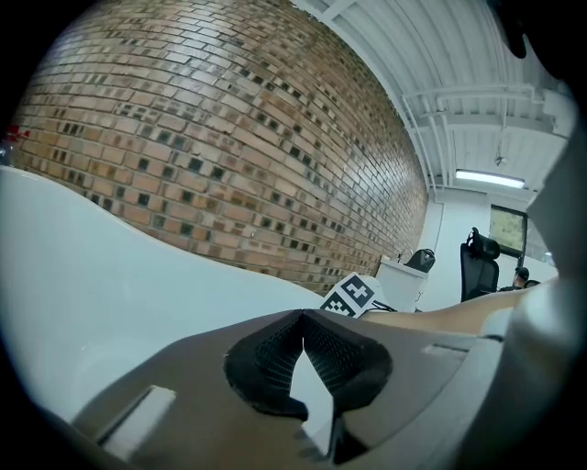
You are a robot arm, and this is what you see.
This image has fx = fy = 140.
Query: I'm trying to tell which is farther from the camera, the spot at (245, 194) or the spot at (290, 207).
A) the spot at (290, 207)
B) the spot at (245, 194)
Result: A
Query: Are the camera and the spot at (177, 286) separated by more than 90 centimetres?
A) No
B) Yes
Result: A
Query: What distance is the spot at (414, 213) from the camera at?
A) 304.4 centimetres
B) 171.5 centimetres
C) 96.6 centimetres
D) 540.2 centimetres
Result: B
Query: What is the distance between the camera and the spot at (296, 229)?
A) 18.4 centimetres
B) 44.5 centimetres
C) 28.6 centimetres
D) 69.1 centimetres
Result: D
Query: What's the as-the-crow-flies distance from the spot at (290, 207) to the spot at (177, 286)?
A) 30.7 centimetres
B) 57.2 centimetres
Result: B
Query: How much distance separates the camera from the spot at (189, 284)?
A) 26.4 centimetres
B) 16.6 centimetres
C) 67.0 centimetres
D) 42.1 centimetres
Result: D
